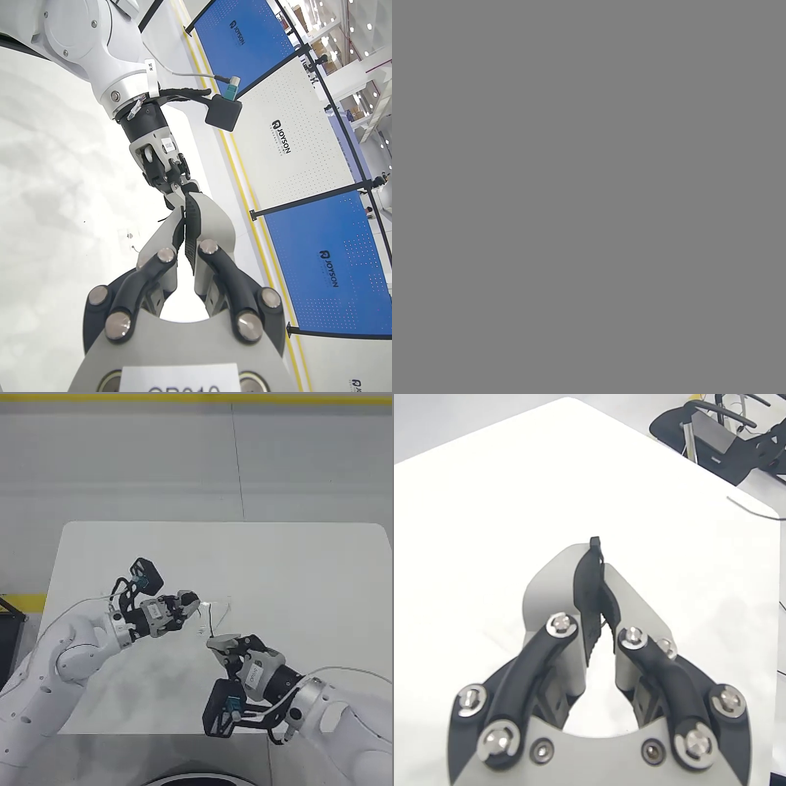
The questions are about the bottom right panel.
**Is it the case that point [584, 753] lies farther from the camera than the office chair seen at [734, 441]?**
no

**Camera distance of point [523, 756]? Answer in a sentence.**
It's 6.8cm away.

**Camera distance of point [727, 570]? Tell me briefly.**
Roughly 42.5cm from the viewpoint.

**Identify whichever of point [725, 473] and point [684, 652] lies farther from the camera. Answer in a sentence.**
That's point [725, 473].

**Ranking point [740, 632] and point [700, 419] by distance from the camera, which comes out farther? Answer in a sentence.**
Point [700, 419] is the farther one.

